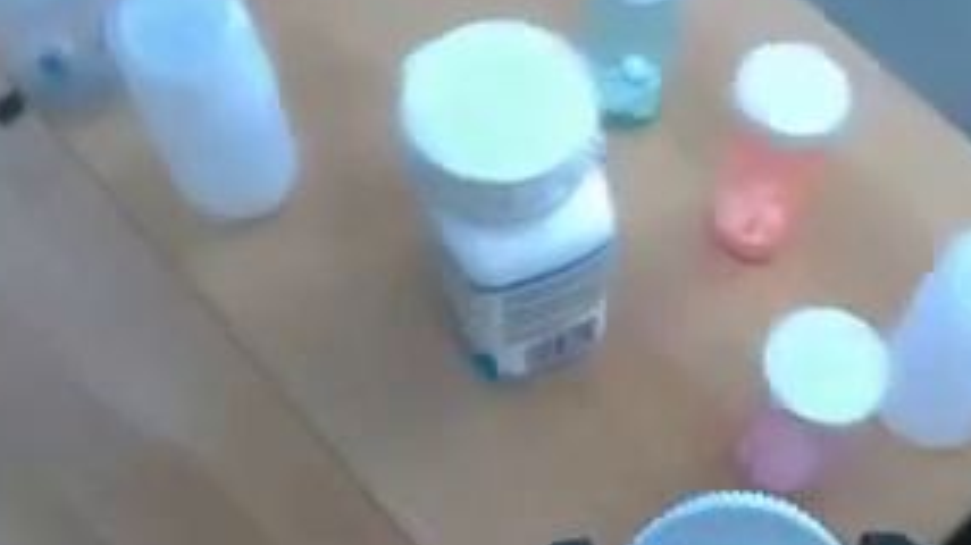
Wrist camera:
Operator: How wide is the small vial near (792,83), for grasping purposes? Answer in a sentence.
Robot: A grasp on the small vial near (792,83) requires a jaw opening of about 2.2 cm.
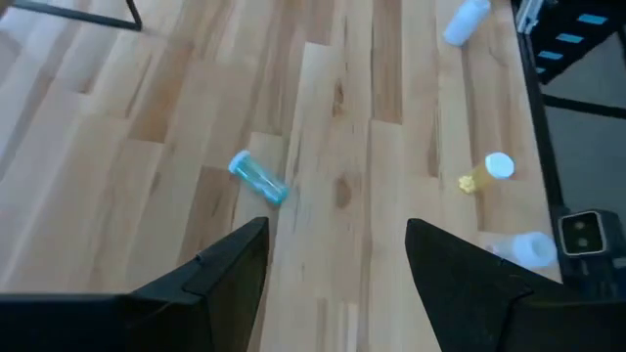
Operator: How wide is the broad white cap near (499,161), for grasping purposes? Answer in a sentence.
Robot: A grasp on the broad white cap near (499,161) requires a jaw opening of about 2.8 cm.
